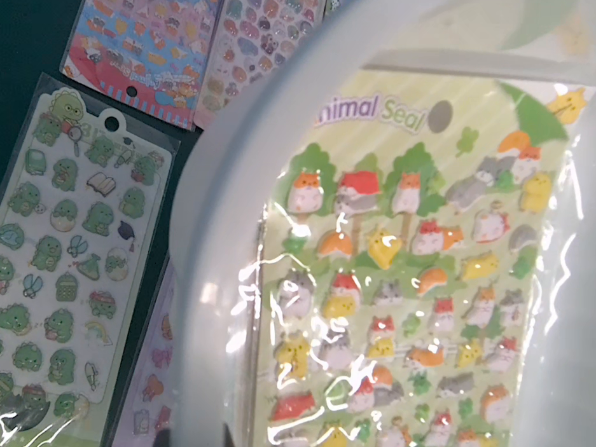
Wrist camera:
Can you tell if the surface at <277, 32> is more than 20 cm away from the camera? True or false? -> true
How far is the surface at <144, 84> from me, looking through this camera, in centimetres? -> Somewhere near 27.4 cm.
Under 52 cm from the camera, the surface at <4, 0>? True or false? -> true
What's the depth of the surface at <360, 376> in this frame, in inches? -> 5.4 in or so.
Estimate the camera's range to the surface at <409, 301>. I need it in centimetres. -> Roughly 14.0 cm from the viewpoint.
